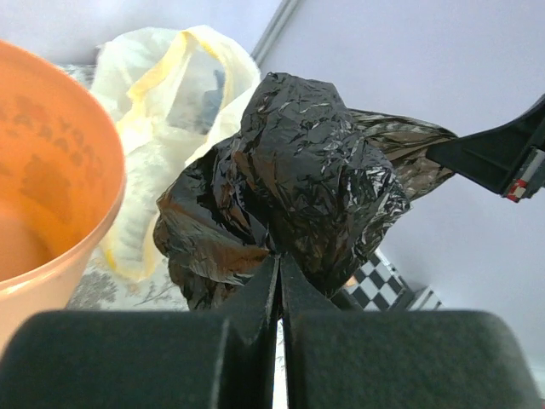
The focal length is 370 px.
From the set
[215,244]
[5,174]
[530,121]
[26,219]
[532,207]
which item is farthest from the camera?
[532,207]

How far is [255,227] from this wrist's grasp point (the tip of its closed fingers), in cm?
2.2

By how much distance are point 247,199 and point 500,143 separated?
0.283m

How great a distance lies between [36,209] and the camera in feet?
1.519

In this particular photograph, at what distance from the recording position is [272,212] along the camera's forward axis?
0.160 metres

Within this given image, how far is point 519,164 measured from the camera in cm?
32.1

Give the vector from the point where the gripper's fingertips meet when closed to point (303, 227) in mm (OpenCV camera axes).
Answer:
(10, -10, 7)

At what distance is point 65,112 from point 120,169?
98mm

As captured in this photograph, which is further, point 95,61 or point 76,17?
point 95,61

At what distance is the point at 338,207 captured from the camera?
0.489ft

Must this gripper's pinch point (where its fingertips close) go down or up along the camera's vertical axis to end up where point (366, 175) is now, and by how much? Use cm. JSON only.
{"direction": "up", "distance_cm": 3.2}

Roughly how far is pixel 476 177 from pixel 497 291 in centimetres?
54.2

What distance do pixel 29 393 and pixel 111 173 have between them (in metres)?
0.328

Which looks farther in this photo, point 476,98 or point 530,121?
point 476,98

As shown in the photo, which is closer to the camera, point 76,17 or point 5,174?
point 5,174

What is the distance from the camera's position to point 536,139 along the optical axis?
31.2 cm

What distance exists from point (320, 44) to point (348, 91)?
0.434 feet

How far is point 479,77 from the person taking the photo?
0.672 m

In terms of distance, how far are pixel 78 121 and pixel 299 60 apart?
2.236 ft

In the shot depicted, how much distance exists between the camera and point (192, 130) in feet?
2.129

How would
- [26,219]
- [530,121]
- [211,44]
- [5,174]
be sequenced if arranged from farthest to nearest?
1. [211,44]
2. [26,219]
3. [5,174]
4. [530,121]

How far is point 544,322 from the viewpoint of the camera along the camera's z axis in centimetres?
71.3

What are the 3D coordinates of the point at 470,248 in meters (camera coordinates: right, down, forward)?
(0.428, 0.095, 0.770)

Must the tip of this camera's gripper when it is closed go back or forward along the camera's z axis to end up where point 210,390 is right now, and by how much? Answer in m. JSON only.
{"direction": "back", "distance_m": 0.118}

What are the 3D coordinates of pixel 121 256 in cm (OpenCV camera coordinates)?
(-21.2, 7.4, 52.1)

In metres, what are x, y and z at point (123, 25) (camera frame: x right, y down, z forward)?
(-0.273, -0.328, 0.679)

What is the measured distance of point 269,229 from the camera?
6.38 inches
